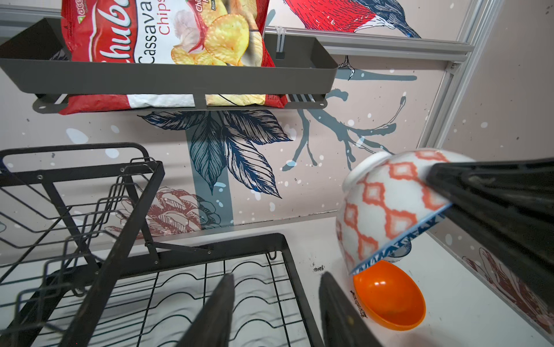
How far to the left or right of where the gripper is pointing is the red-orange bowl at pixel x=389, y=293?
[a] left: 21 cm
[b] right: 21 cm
b

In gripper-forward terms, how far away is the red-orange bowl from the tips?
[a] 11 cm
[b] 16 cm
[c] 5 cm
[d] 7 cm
b

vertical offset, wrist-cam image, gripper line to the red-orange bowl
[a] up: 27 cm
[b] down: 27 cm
b

